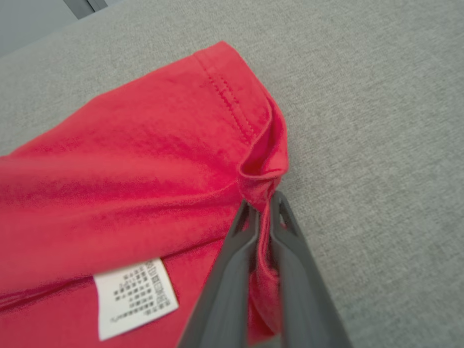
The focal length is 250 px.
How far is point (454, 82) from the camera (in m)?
0.124
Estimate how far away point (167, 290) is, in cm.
9.3
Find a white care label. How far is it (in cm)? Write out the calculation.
Position in the image: (134, 297)
Edge pixels: (98, 308), (171, 284)
Apparent size = √((171 − 98)² + (308 − 284)²) = 77 px
Physical size ≈ 3.1 cm
Distance from the camera = focal length × physical size ÷ apparent size = 250 × 3.1 ÷ 77 = 10.1 cm
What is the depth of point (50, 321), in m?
0.096
